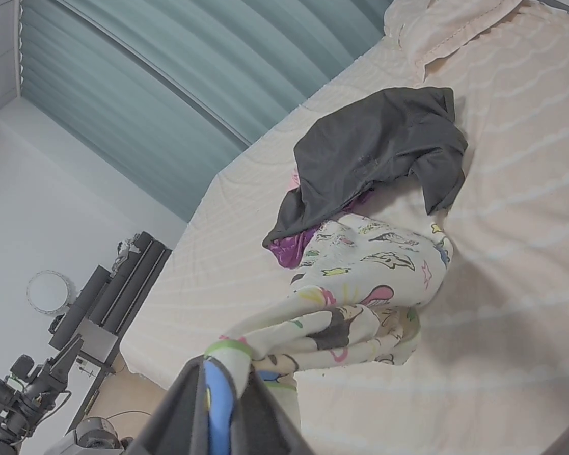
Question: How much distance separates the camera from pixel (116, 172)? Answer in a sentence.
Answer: Pixel (116, 172) has a depth from the camera of 2.676 m.

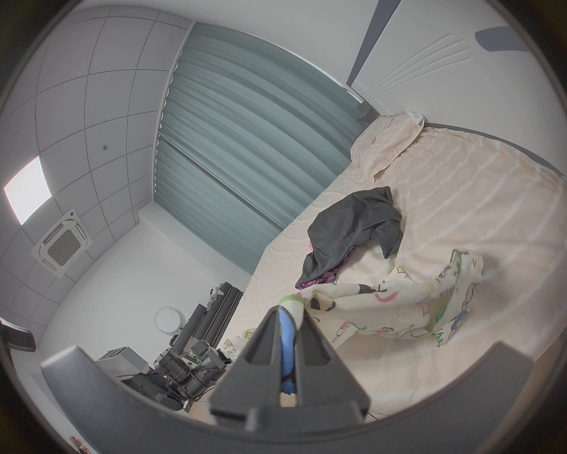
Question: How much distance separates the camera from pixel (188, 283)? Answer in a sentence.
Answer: Pixel (188, 283) has a depth from the camera of 2.663 m.

